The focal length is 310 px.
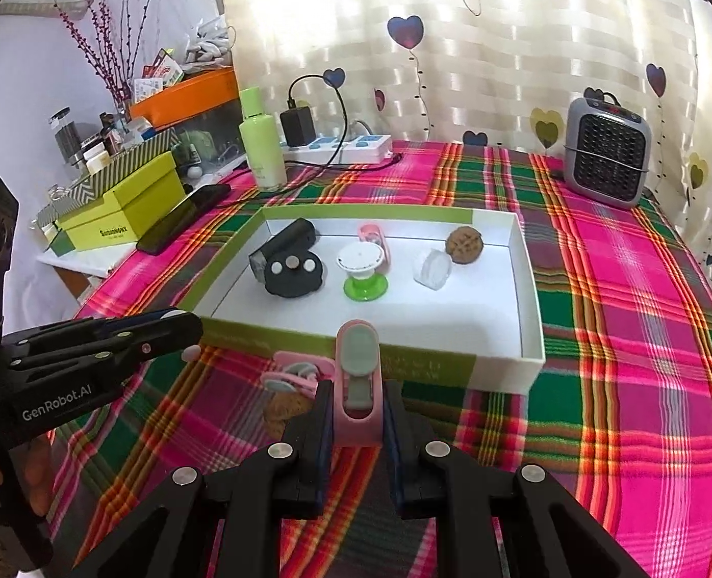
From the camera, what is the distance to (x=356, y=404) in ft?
0.344

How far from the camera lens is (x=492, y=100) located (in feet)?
1.414

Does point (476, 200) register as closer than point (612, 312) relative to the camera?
No

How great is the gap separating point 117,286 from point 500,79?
25.78 inches

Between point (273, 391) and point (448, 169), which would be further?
point (448, 169)

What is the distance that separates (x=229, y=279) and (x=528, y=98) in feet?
1.783

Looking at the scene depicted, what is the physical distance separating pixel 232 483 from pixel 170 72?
687mm

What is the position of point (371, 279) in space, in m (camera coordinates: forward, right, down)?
(0.227, 0.011, -0.007)

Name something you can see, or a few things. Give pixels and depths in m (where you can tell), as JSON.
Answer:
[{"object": "green-rimmed white tray", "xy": [527, 295], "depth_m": 0.184}, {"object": "table", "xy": [637, 326]}, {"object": "small grey heater", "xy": [606, 153]}]

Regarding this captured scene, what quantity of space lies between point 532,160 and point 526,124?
0.331 feet

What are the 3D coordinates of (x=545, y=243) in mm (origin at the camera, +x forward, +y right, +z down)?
(255, 178, -46)

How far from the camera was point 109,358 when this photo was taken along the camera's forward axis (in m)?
0.093

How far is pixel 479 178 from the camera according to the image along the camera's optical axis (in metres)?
0.370

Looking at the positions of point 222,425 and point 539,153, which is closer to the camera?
point 222,425

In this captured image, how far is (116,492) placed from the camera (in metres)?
0.132

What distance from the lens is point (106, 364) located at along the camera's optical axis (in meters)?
0.091

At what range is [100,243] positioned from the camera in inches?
17.05

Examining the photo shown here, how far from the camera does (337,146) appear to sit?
45.7cm
